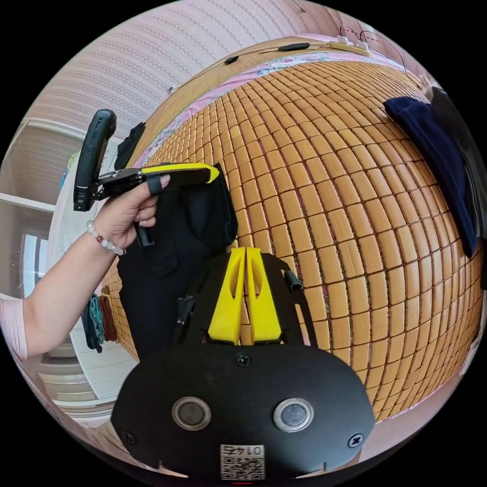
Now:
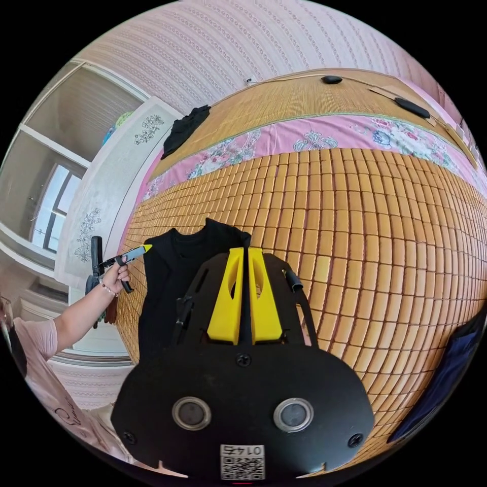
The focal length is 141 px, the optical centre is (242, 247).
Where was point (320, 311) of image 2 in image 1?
[253, 172]
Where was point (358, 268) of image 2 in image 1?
[269, 131]
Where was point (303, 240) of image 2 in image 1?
[222, 143]
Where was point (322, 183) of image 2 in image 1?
[228, 110]
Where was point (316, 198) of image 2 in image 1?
[225, 119]
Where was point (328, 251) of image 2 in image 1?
[241, 137]
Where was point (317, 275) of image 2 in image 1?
[239, 153]
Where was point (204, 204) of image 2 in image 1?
hidden
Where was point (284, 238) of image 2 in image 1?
[209, 151]
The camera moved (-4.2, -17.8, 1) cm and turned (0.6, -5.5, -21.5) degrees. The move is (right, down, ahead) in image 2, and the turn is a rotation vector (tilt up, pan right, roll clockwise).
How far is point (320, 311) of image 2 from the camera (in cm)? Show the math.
Same point in image 1: (253, 172)
Lens distortion: too large to triangulate
Depth by eye ≈ 17.2 cm
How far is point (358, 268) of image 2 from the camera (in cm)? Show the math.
Same point in image 1: (269, 131)
Lens distortion: too large to triangulate
Depth by eye ≈ 16.0 cm
